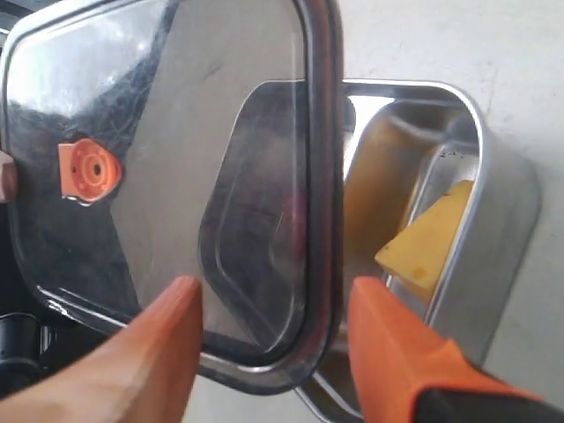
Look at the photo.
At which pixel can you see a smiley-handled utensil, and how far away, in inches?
I can't tell, because I don't see any smiley-handled utensil.
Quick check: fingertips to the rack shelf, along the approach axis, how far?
I can't find the rack shelf in this picture.
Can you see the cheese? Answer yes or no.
Yes
